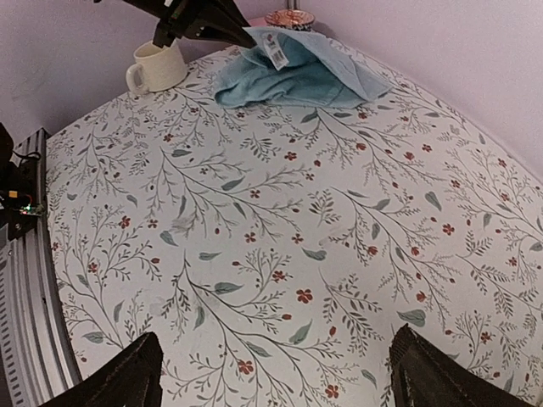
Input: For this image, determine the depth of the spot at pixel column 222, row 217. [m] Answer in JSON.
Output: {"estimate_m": 0.353}
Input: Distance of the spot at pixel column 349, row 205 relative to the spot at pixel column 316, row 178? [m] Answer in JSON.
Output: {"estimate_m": 0.058}
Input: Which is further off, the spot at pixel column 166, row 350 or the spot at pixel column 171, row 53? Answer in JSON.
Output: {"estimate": "spot at pixel column 171, row 53"}
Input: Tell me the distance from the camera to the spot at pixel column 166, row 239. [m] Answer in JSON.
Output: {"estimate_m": 0.341}
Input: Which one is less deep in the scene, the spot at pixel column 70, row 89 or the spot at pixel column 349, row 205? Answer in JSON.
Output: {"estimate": "spot at pixel column 349, row 205"}
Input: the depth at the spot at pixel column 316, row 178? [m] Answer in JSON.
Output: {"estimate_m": 0.377}
